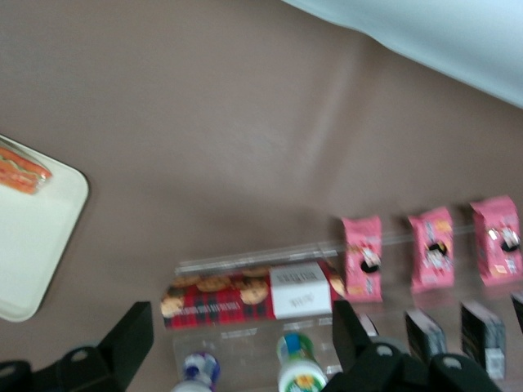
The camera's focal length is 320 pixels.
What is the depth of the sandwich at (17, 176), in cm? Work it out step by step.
Physical size ≈ 5.2 cm
Edge pixels: (12, 188), (27, 159)
Size in pixels = √((27 - 12)² + (188 - 159)²) = 33 px
Distance from the camera = focal length · physical size / size in pixels = 320 · 5.2 / 33 = 50.4 cm
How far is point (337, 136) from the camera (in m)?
0.506
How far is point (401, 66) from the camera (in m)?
0.501
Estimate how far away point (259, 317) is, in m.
0.408
